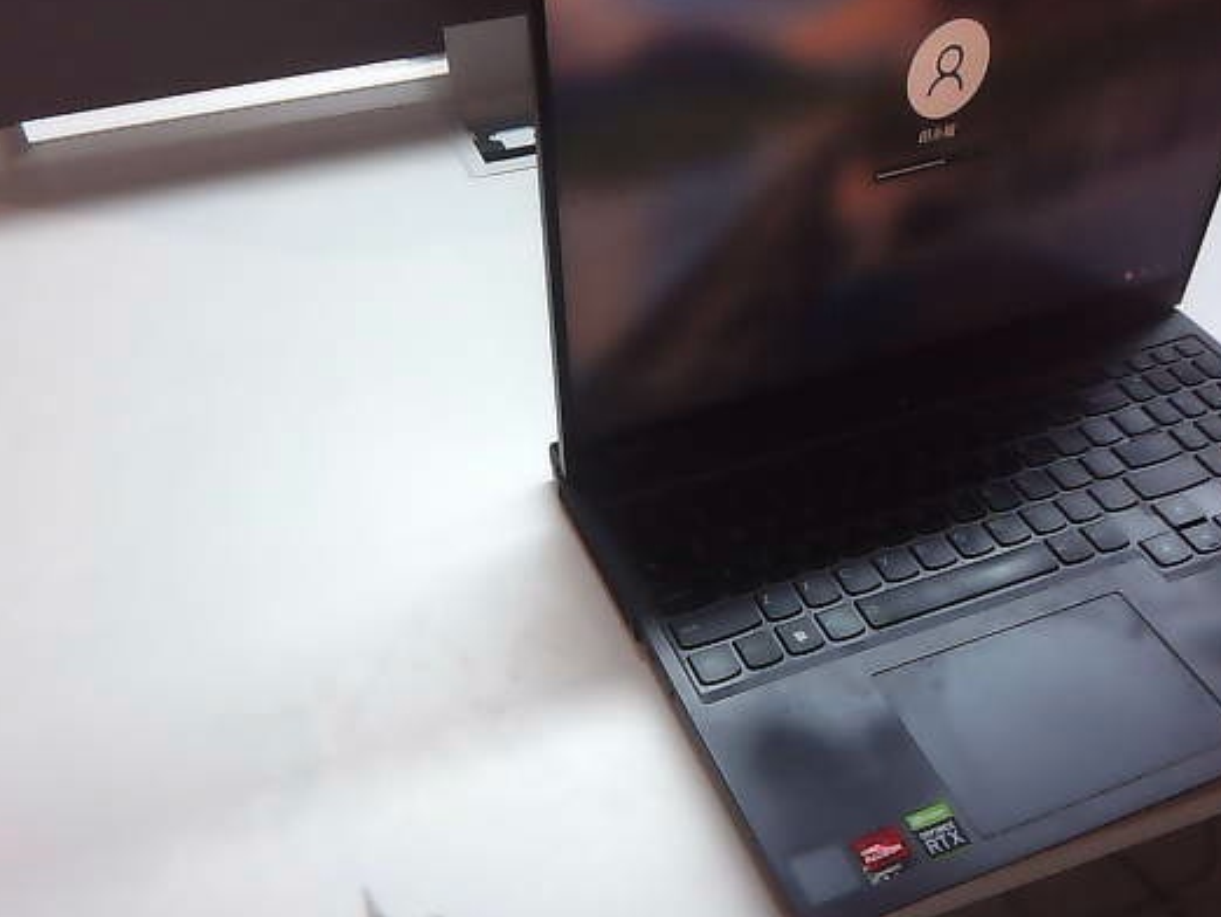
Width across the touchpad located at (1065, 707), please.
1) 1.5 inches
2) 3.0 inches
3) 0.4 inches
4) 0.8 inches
2
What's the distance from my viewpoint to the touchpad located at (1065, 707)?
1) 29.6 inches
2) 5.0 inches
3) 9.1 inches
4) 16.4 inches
4
